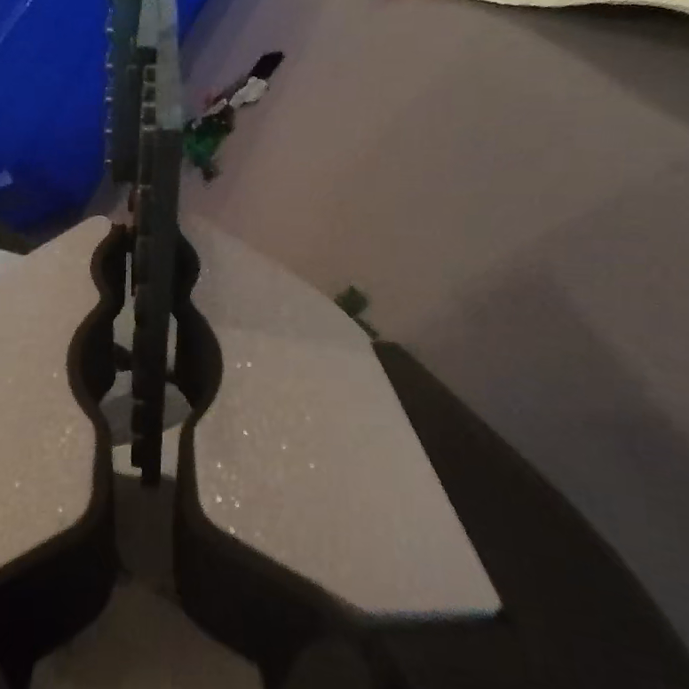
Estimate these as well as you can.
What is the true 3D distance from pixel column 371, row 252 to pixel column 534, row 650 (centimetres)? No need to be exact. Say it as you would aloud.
Nineteen centimetres.
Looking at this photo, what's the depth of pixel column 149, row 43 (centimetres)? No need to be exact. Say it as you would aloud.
Twelve centimetres.
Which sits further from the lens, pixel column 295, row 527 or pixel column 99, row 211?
Pixel column 99, row 211.
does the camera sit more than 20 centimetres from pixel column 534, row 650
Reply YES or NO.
NO.
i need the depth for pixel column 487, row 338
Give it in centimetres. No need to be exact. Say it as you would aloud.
Twenty centimetres.
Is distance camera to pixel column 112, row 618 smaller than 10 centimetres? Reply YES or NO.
NO.
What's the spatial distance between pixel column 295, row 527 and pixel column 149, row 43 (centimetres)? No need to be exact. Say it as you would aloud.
Nine centimetres.
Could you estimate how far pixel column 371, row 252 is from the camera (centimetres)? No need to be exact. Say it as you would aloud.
Twenty-five centimetres.
